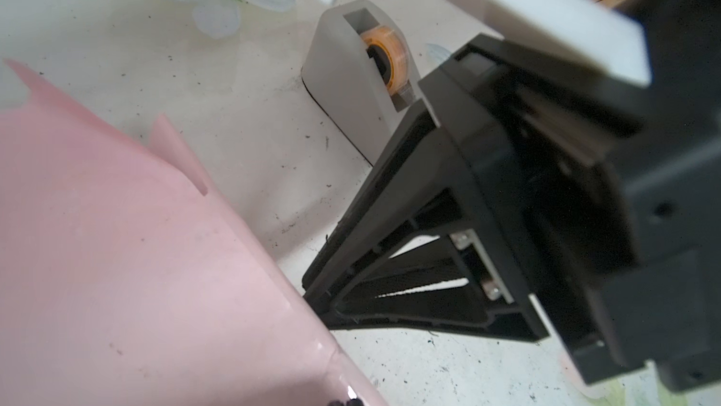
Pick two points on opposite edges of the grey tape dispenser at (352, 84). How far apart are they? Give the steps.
True span ≈ 7.0 cm
Edges: (323, 109), (405, 40)
Span in pixels = √((405 - 323)² + (109 - 40)²) = 107 px
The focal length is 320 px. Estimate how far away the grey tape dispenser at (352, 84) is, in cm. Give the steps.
Depth = focal length × true span / span in pixels = 320 × 7.0 / 107 = 20.9 cm
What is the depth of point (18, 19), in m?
0.194
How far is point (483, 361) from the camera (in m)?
0.210
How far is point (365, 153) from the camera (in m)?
0.234
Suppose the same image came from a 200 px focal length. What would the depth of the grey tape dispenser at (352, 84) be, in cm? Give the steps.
Depth = focal length × true span / span in pixels = 200 × 7.0 / 107 = 13.1 cm
